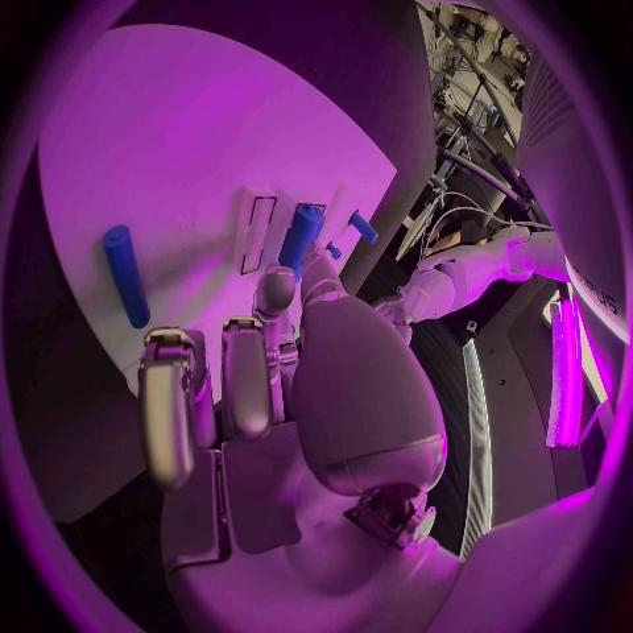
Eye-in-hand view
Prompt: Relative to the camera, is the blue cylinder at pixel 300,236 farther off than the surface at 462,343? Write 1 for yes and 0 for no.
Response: 0

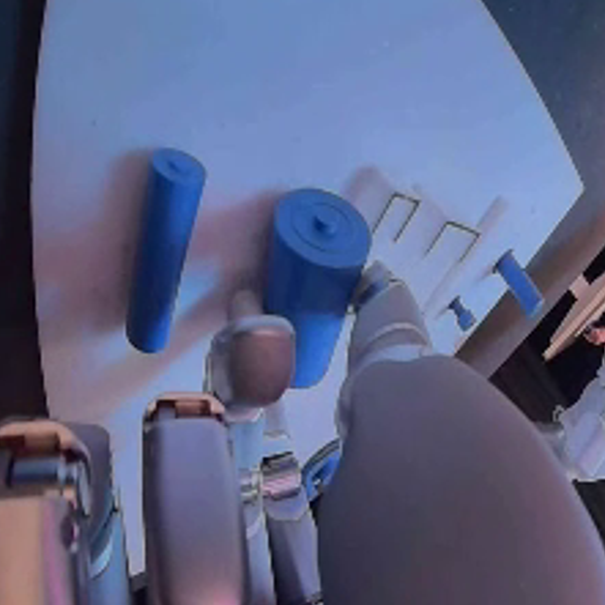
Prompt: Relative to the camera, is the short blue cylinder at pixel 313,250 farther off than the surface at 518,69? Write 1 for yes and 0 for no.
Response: 0

